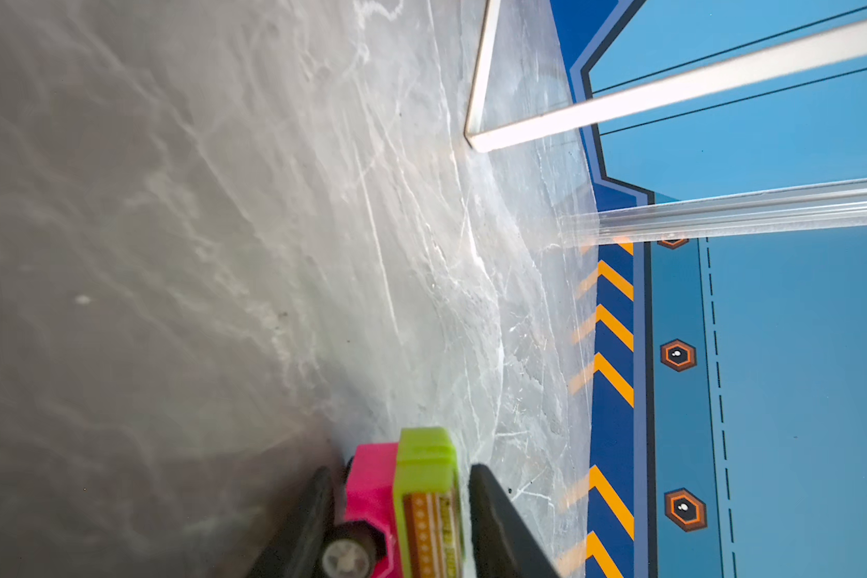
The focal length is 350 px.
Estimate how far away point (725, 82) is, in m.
0.125
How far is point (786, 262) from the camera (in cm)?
50.6
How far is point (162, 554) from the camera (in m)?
0.069
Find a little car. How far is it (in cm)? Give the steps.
Position in the image: (395, 551)
Opposite edges: (344, 515), (461, 515)
Apparent span = 461 - 344 = 117 px
Actual span ≈ 2.7 cm
Distance from the camera = focal length × actual span / apparent span = 350 × 2.7 / 117 = 8.1 cm
